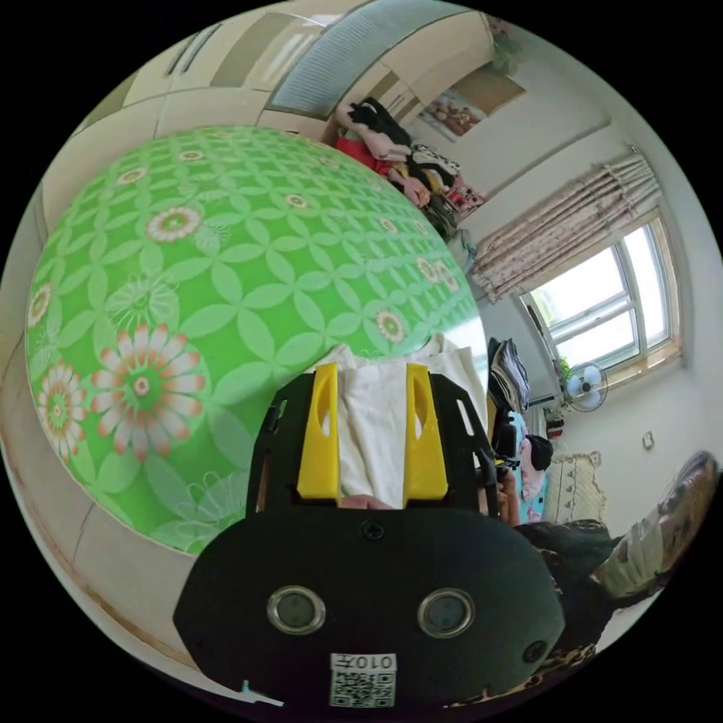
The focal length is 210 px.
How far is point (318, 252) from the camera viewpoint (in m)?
0.307

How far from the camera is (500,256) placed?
149.0 centimetres

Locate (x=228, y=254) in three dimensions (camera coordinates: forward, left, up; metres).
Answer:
(0.215, 0.173, 0.145)

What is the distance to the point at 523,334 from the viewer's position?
1980 millimetres

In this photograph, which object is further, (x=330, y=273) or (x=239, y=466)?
(x=330, y=273)

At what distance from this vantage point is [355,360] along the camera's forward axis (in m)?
0.273

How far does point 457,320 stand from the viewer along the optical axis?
540 millimetres

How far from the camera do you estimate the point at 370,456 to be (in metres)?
0.237

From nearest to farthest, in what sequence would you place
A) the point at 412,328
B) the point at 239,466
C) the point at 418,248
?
1. the point at 239,466
2. the point at 412,328
3. the point at 418,248

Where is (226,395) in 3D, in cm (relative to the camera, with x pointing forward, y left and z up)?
(17.7, 13.2, -2.6)

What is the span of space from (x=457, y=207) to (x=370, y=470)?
7.491 feet

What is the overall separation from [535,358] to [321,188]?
109.04 inches

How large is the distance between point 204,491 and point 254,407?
95mm

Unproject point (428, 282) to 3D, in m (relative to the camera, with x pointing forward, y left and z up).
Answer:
(0.510, -0.172, 0.226)

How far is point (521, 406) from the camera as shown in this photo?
1150mm

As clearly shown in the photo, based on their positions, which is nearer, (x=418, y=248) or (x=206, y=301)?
(x=206, y=301)

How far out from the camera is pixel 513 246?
1.377 m

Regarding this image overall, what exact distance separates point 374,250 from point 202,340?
0.372m

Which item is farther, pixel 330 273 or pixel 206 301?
pixel 330 273

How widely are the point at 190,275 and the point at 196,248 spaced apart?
0.045m

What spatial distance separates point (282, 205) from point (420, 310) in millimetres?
344

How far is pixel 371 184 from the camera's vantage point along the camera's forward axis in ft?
1.896

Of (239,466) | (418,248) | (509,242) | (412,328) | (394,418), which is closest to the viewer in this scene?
(239,466)
